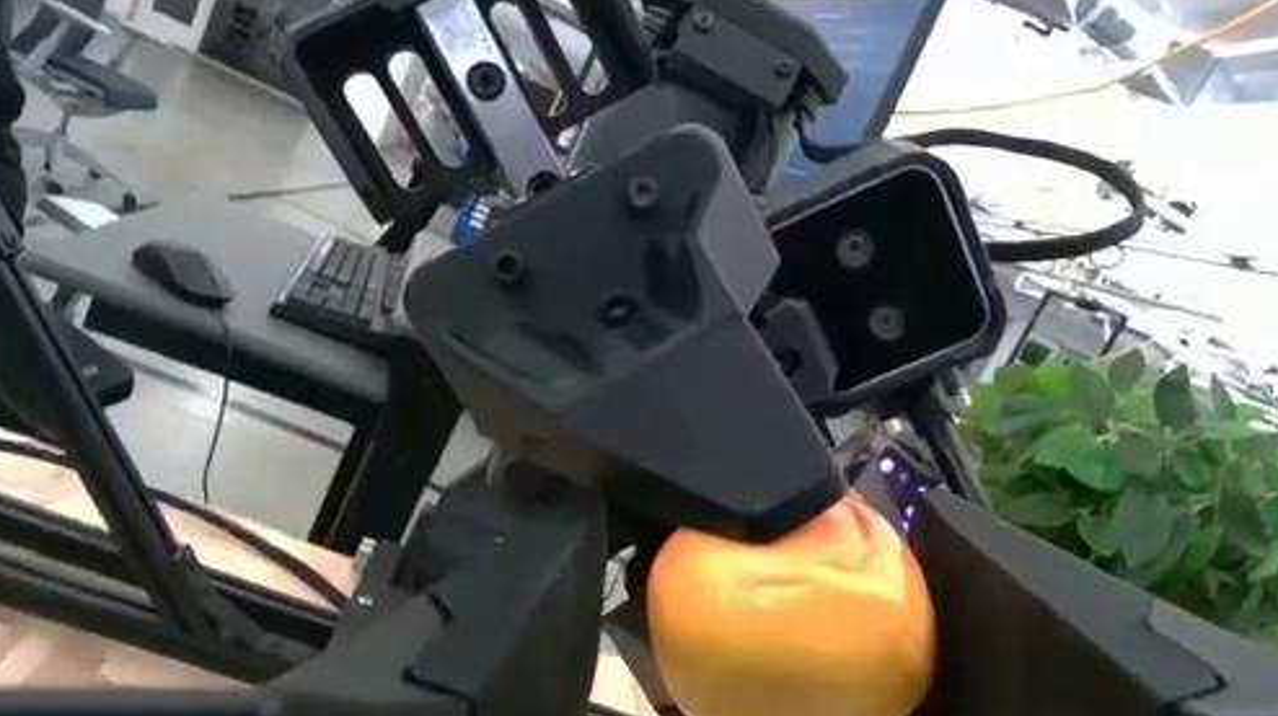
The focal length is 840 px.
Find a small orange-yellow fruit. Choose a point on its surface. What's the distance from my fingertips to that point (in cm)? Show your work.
Where the fingertips would meet: pixel (763, 526), depth ≈ 10.9 cm
Small orange-yellow fruit: pixel (792, 621), depth ≈ 8.6 cm
Forward = object depth − fingertip depth = 8.6 − 10.9 = -2.3 cm
Right of the fingertips ≈ 0.1 cm
Down from the fingertips ≈ 0.6 cm
Distance = √(forward² + right² + down²) = √((-2.3)² + 0.1² + 0.6²) = 2.4 cm
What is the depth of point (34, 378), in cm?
46.0
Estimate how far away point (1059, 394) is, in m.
0.444
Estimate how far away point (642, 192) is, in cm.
13.5
